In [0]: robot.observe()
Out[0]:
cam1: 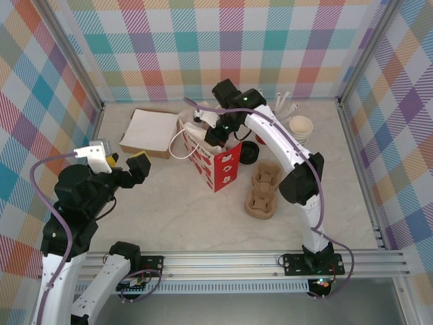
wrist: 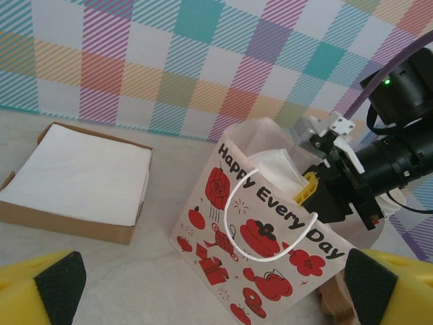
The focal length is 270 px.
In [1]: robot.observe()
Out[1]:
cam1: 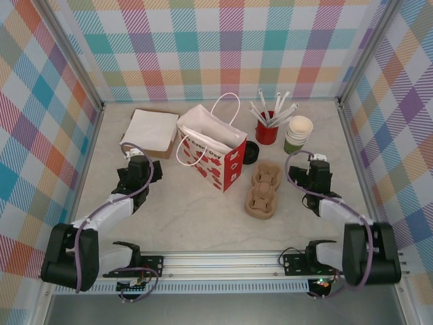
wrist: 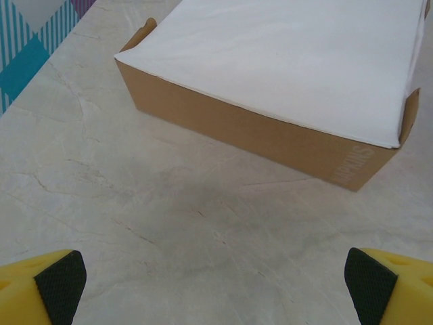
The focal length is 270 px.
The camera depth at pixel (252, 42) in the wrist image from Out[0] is 24.4 in.
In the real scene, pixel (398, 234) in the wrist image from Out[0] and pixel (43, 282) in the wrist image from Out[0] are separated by 36.8 in, point to point.
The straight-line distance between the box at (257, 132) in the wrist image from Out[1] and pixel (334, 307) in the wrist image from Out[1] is 4.8 in.
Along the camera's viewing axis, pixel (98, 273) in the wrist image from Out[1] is 7.2 in out.
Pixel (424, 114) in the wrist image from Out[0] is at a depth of 10.7 in.
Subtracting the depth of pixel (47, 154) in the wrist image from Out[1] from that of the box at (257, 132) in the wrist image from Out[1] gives -1.8 in.
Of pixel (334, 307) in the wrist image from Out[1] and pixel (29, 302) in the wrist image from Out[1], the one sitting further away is pixel (334, 307) in the wrist image from Out[1].
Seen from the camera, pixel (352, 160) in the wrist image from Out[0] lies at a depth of 11.0 in.
